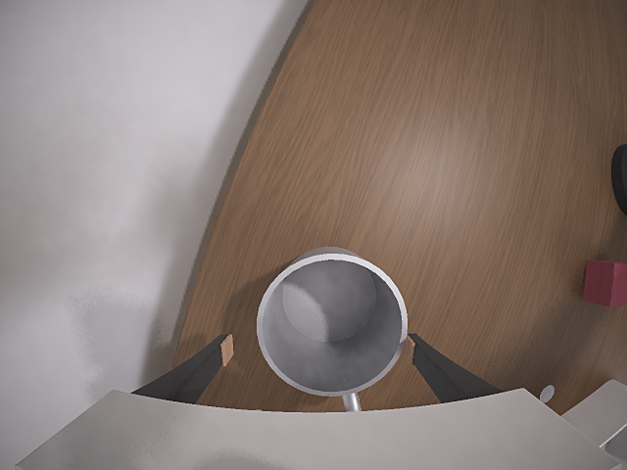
Taking 10 cm as the threshold, is the block near (x=605, y=283) beyond it from the camera? Yes or no? Yes.
How far is the mug near (x=332, y=324) from me, looking through this camera? Roughly 24.2 cm.
Estimate the distance from the camera to pixel (x=120, y=230). Roughly 17.5 cm.
How far is the bin near (x=603, y=419) from me, looking through this camera? Roughly 19.1 cm.
pixel (x=181, y=49) or pixel (x=128, y=338) nearer to camera Pixel (x=181, y=49).
